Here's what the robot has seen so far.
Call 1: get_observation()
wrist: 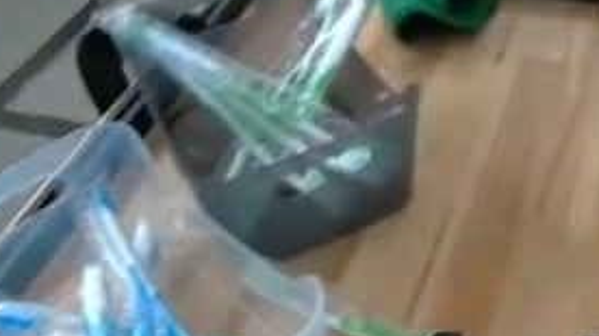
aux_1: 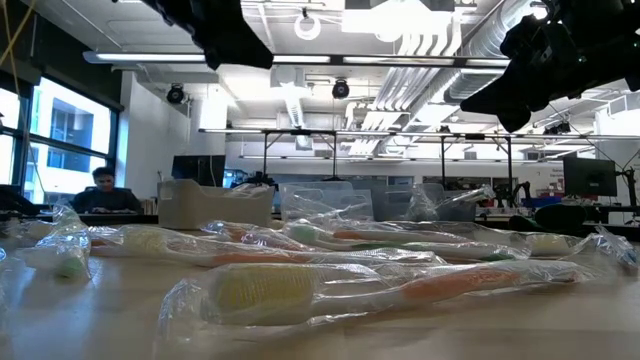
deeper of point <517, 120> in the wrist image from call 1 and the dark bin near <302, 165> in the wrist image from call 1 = point <517, 120> in the wrist image from call 1
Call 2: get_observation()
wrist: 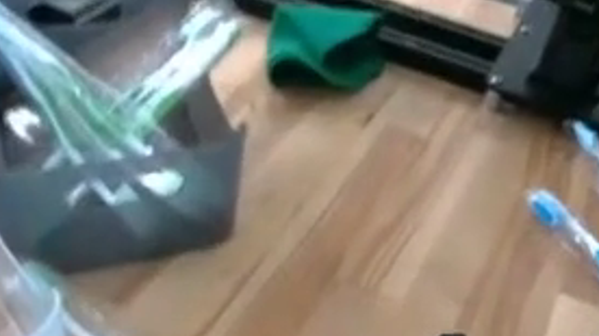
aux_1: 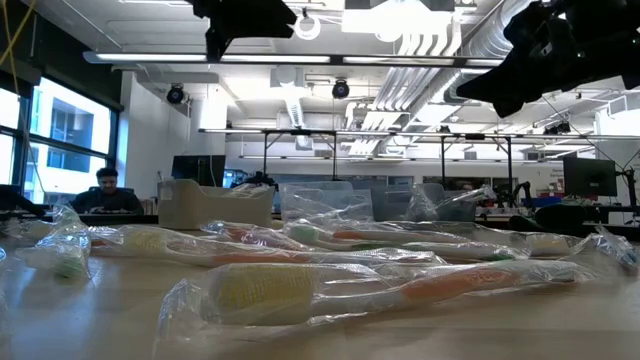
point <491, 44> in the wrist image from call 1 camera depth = 22.0 inches
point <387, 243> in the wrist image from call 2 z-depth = 17.9 inches
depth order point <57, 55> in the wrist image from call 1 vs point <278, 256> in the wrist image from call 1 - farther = point <57, 55> in the wrist image from call 1
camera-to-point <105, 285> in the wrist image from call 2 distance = 16.6 inches
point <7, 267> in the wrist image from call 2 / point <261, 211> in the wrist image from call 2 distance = 5.7 inches
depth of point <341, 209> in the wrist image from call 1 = 16.6 inches
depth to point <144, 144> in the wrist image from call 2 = 18.2 inches
